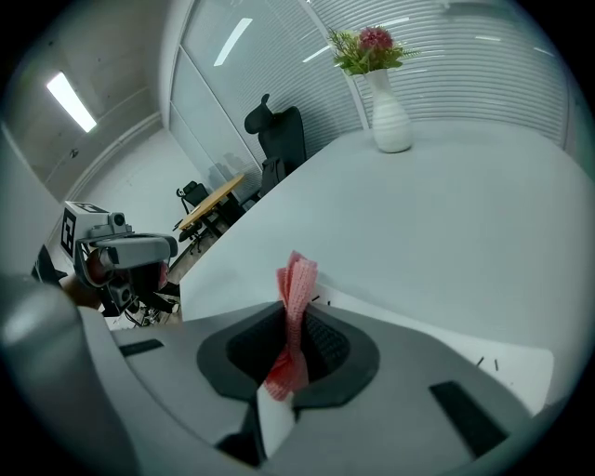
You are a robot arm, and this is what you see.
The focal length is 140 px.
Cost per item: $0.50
> Is the surface at 306,321 in front of the surface at 397,122, as seen from the camera?
yes
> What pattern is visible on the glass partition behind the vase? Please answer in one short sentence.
The glass partition shows a pattern of narrow horizontal lines.
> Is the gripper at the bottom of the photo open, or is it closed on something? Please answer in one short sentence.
The gripper is closed on a piece of pink material.
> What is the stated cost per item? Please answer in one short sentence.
The stated cost per item is $0.50.
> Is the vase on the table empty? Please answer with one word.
No
